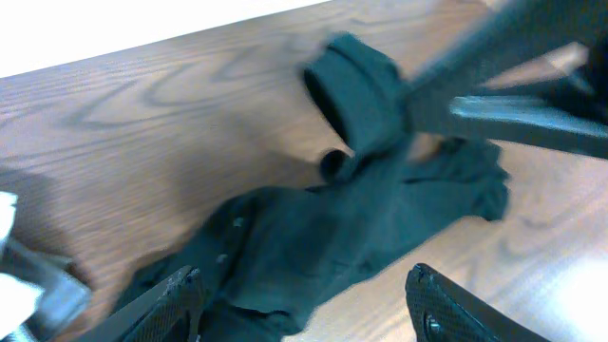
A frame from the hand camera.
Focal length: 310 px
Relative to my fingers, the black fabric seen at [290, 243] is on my left.
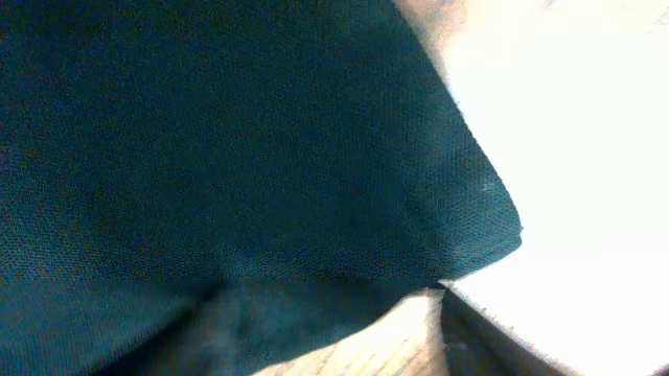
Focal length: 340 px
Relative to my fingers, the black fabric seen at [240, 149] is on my left.
